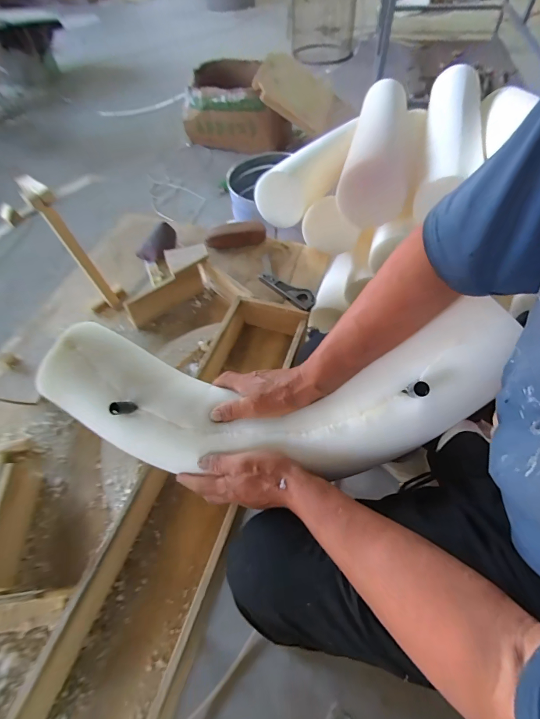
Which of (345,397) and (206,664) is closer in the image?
(345,397)

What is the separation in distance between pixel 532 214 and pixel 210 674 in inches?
36.40

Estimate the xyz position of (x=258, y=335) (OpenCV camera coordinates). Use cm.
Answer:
(-2.4, -5.1, 75.1)

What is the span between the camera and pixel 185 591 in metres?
0.493

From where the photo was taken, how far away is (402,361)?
41.0 cm

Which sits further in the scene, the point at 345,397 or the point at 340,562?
the point at 345,397

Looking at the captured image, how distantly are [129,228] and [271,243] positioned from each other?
0.394 metres

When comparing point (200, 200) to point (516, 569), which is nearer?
point (516, 569)

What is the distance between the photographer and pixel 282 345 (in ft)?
2.416

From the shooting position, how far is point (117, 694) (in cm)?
43.9

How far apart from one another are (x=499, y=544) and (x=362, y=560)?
6.01 inches

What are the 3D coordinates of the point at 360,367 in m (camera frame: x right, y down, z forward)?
(0.110, 0.010, 0.429)

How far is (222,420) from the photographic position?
455 mm

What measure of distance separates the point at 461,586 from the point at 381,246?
632 mm

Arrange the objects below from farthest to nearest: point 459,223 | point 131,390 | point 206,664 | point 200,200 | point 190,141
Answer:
point 190,141 > point 200,200 > point 206,664 > point 131,390 > point 459,223

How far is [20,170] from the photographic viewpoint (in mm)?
2121

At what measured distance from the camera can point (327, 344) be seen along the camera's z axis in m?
0.423

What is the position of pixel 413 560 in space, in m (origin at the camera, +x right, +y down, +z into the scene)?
(0.126, 0.176, 0.308)

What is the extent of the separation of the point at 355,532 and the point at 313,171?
2.626ft

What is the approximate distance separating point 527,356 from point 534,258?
0.079 m

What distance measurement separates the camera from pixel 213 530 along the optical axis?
53.4cm

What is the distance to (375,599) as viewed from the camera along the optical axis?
0.302 meters

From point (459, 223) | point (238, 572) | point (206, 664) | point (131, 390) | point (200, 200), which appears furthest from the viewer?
point (200, 200)
